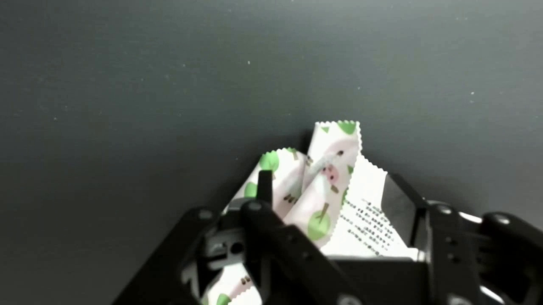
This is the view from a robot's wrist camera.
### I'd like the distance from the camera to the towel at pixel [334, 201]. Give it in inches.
6.8 in

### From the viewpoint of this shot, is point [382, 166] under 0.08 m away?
No

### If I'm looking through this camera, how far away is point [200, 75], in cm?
17.5 cm

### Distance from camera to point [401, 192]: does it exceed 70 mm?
Yes

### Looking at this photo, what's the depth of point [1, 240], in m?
0.194 m

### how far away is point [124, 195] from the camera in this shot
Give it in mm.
191 mm

